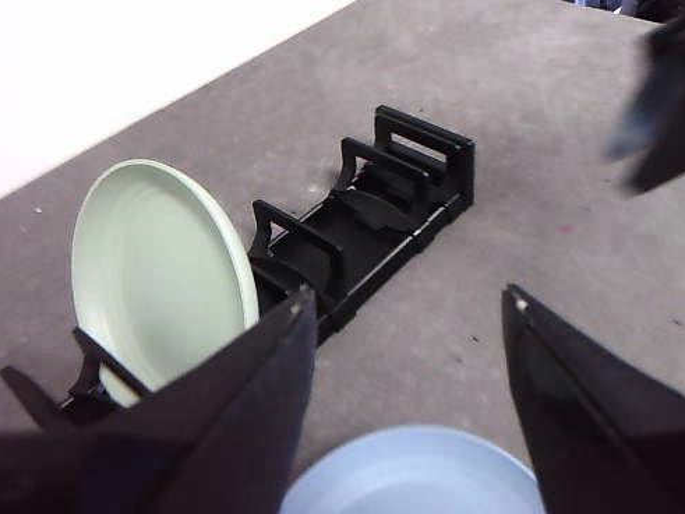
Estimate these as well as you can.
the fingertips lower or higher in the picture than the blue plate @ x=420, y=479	higher
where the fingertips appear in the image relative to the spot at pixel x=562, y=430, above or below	above
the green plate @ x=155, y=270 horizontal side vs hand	left
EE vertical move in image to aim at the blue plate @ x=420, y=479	down
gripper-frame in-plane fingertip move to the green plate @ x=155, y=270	19 centimetres to the left and 16 centimetres down
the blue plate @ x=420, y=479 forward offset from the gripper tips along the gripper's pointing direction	22 centimetres
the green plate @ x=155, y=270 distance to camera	47 centimetres
